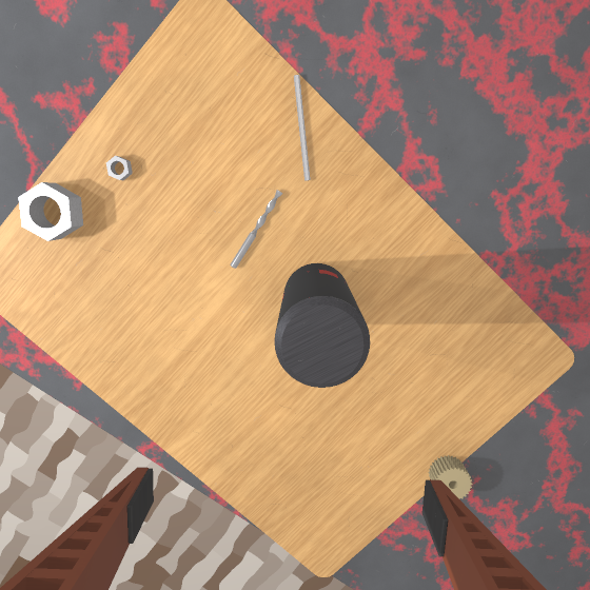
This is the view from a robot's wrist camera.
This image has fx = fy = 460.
**Question:** More than 0.2 metres between the camera and the nut seen at column 112, row 168? (yes/no)
**Answer:** yes

**Question:** Estimate the distance from the camera to the gear seen at column 451, row 475. (in m) Roughly is fine.
**Answer:** 0.40

**Question:** Checking: how far is the can seen at column 320, row 328 from my camera right now? (in m) Roughly is fine.
**Answer:** 0.25

**Question:** If you measured straight from the gear seen at column 451, row 475 to the nut seen at column 112, row 168 with a ruler, what would you get? (in m) Roughly is fine.
**Answer:** 0.37

**Question:** Which of the two, the point at column 92, row 45 or the point at column 413, row 451, is further from the camera?
**Answer:** point at column 413, row 451

